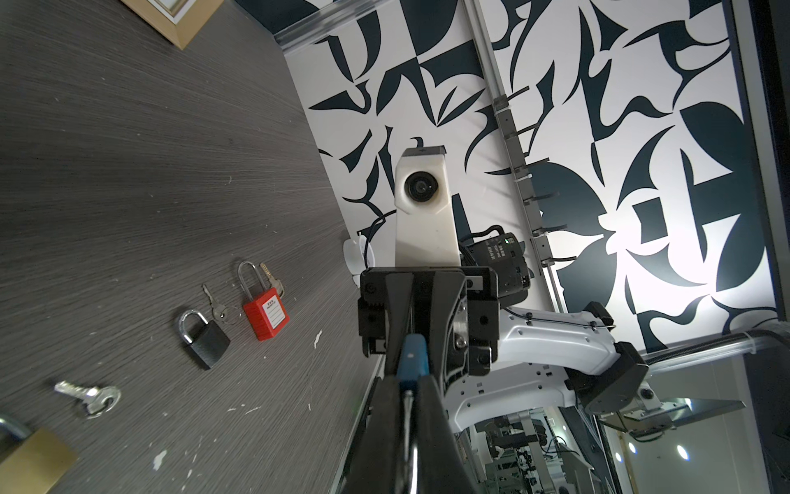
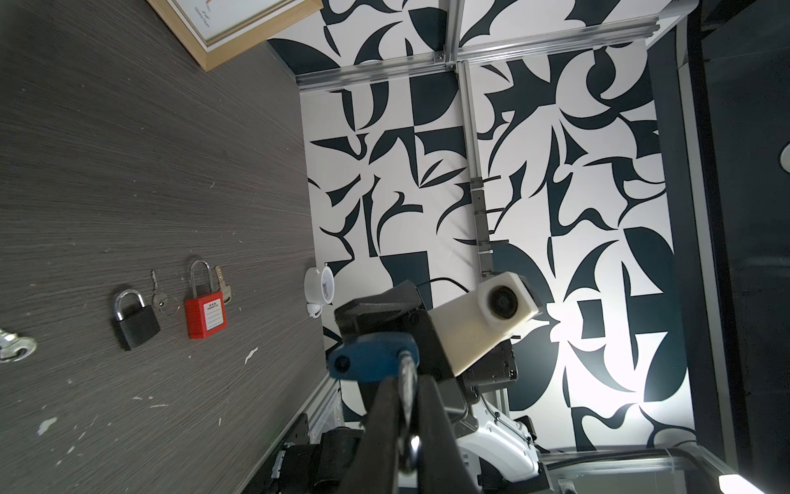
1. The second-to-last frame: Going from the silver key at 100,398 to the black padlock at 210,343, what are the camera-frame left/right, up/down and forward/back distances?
right by 21 millimetres, then up by 7 millimetres, then forward by 72 millimetres
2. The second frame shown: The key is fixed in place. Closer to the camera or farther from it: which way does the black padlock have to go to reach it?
farther
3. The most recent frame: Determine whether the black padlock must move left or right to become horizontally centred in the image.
right
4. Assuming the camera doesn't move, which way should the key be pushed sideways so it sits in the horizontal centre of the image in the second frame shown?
right
